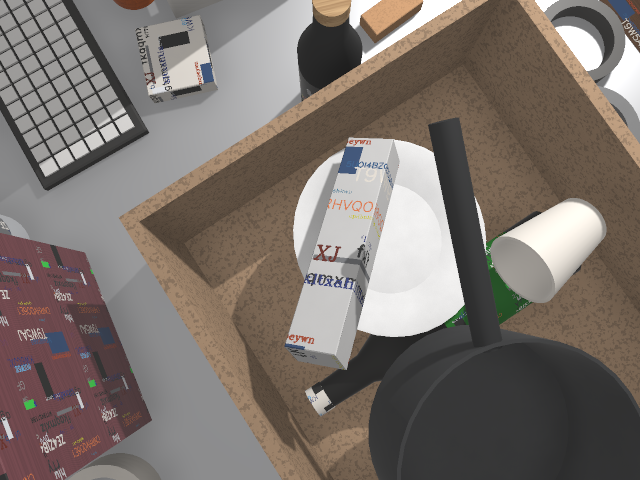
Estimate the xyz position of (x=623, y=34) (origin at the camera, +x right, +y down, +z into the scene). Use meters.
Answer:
(0.338, -0.229, 0.671)

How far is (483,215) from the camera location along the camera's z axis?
2.196 ft

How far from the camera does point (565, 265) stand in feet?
1.698

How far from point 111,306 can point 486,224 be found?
424 millimetres

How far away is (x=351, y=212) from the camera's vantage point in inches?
20.32

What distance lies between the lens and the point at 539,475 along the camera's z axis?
561 millimetres

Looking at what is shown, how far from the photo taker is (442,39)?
0.547m

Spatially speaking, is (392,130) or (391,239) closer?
(391,239)

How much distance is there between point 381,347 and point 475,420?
109mm

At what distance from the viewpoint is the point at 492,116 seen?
0.682m

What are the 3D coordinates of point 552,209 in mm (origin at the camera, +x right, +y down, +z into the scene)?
(214, -28, 553)

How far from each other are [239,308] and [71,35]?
1.184 feet

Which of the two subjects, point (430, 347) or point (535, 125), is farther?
point (535, 125)

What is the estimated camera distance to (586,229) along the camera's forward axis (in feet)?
1.752

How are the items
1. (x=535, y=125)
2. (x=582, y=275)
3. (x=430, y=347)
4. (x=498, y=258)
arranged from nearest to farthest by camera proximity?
1. (x=430, y=347)
2. (x=498, y=258)
3. (x=535, y=125)
4. (x=582, y=275)

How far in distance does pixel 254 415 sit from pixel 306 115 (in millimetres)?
251

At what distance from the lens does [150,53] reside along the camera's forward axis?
665mm
